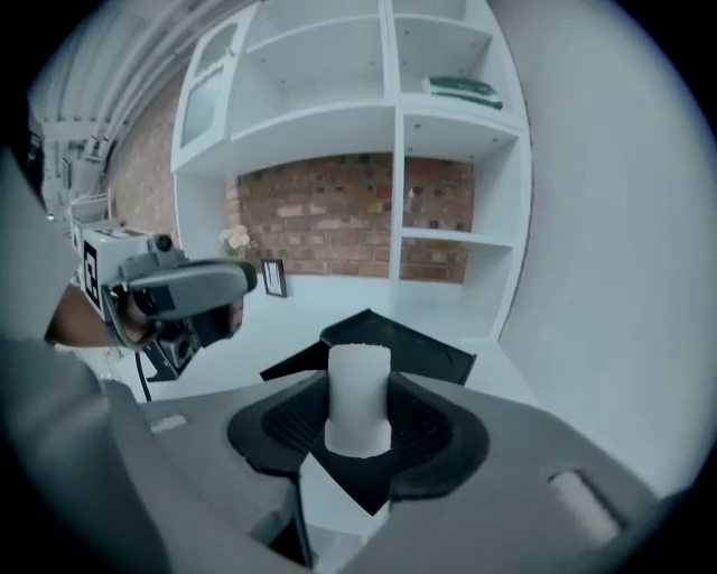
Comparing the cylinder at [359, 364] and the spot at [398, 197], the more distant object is the spot at [398, 197].
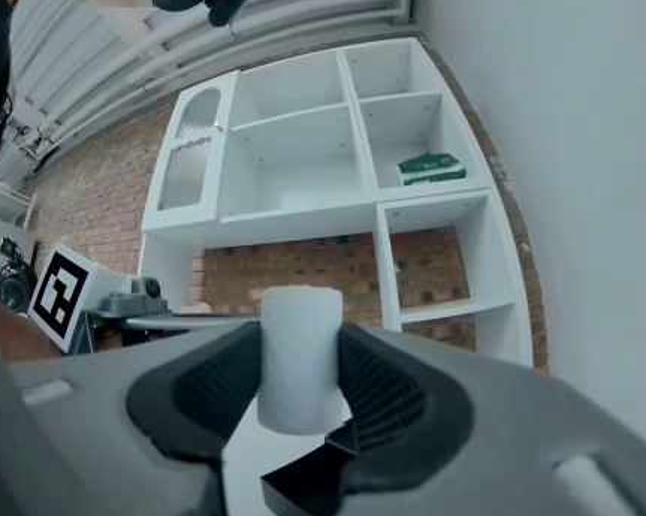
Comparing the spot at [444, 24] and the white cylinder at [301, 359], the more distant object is the spot at [444, 24].
